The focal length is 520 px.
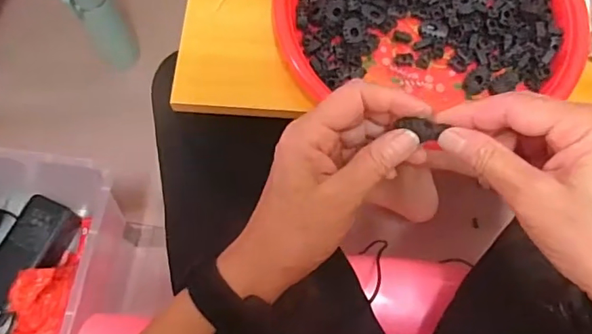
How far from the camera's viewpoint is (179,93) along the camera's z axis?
407 millimetres

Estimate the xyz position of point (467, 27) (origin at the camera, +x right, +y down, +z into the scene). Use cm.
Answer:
(13.6, -11.0, 40.4)

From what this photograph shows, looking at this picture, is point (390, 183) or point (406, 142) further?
point (390, 183)

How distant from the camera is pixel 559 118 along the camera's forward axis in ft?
0.822

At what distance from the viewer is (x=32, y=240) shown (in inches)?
24.38

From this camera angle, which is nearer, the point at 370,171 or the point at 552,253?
the point at 552,253

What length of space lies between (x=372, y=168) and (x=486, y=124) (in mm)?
66

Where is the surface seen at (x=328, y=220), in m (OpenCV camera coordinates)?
(0.018, 0.028, 0.279)

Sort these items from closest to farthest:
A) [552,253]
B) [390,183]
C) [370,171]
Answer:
[552,253] → [370,171] → [390,183]

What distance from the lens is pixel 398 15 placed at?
41.9cm

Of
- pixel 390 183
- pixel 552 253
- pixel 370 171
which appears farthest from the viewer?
pixel 390 183

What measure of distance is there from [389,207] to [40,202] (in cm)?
45.1

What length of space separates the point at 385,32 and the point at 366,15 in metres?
0.021

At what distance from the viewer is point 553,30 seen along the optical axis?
1.350 ft

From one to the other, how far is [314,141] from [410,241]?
616 millimetres

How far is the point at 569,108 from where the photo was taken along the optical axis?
250 mm

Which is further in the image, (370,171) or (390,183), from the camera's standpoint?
(390,183)

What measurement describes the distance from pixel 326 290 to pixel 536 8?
31.1 cm

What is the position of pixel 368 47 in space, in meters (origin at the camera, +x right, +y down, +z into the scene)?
(0.058, -0.095, 0.406)

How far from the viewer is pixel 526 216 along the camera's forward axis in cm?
24.9

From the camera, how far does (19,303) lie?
1.850 feet

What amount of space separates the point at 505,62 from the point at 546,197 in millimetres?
196

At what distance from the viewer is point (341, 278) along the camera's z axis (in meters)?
0.507
